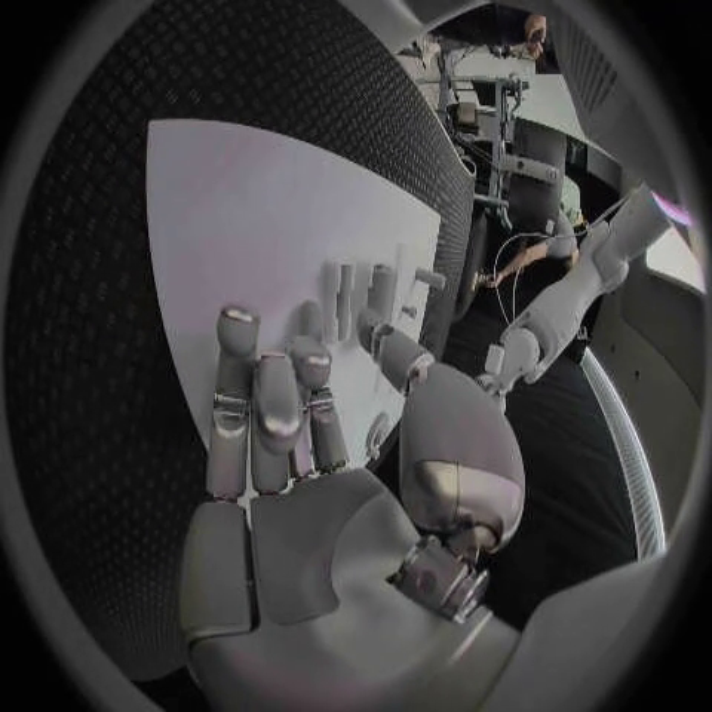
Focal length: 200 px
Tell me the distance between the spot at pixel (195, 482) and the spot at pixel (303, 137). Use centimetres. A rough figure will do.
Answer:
20
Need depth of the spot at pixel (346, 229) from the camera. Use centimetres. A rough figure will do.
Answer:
15
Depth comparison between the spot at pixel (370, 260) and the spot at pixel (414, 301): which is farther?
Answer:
spot at pixel (414, 301)
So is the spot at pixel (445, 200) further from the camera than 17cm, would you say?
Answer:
yes
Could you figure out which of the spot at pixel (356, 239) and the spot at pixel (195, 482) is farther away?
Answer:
spot at pixel (356, 239)
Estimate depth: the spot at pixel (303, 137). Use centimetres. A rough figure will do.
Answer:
10
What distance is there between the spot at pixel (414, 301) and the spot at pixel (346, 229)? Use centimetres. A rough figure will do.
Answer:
19
